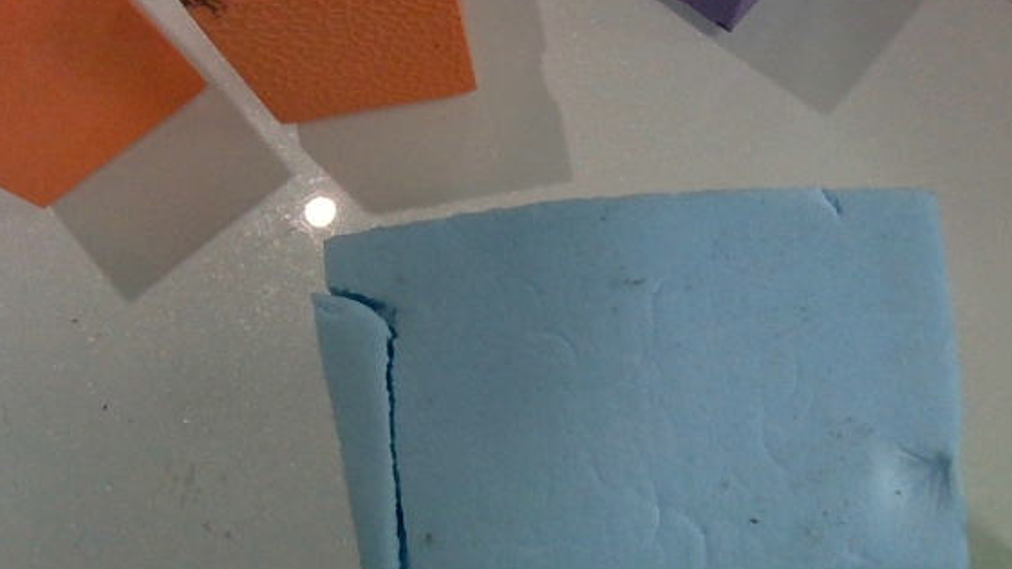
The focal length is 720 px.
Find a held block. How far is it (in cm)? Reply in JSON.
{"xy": [665, 486], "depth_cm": 6.2}
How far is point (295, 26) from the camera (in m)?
0.17
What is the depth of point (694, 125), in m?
0.22
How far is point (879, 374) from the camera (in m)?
0.06
